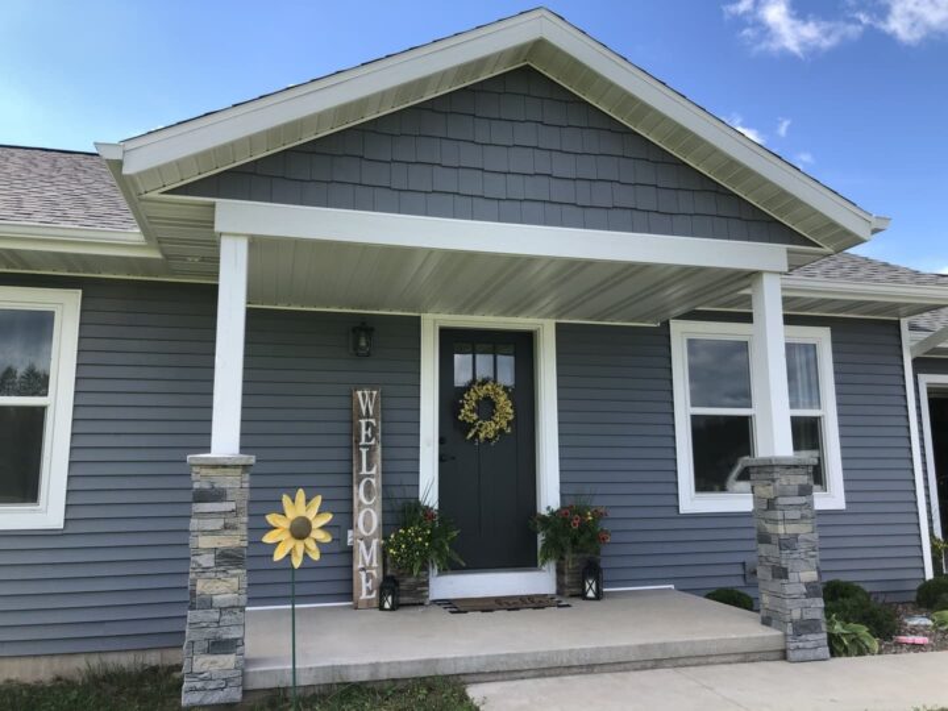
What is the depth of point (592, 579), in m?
5.31
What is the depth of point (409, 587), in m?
5.09
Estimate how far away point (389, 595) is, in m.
4.92
